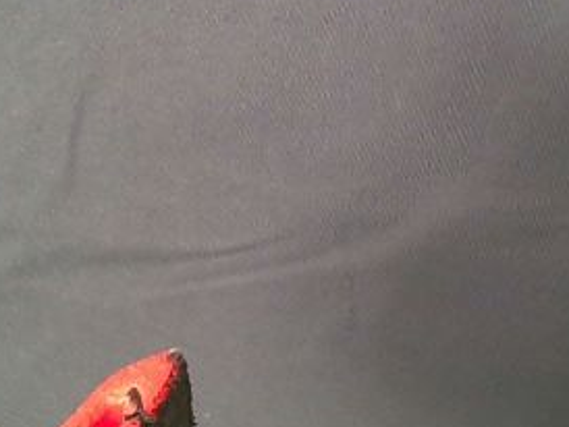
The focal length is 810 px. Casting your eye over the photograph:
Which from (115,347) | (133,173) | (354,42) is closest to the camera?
(354,42)

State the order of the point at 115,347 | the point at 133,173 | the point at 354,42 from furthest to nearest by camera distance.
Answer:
the point at 115,347 > the point at 133,173 > the point at 354,42

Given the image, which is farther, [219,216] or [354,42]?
[219,216]

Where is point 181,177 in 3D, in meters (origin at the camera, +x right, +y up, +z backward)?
(-0.025, 0.009, -0.202)

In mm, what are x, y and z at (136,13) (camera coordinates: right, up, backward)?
(-34, 46, -188)

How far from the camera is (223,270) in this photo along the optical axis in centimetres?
21.0

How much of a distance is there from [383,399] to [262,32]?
0.103m

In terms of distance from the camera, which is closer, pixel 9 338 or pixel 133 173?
pixel 133 173

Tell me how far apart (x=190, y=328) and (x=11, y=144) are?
6.5 centimetres

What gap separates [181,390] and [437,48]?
0.370ft

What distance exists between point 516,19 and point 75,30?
10.2 centimetres

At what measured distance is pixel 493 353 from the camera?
207 millimetres

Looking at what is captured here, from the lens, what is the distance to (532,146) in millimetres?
184

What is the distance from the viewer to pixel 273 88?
0.190 m

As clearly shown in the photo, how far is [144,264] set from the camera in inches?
8.38

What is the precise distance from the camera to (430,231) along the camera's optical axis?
7.74 inches

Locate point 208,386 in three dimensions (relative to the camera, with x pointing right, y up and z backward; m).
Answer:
(-0.020, -0.047, -0.224)

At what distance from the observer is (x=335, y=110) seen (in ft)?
0.621

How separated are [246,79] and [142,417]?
0.388 ft

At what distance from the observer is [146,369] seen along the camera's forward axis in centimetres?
9.3

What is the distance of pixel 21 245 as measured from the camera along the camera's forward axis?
0.216m

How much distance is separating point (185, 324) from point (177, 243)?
2.4 centimetres
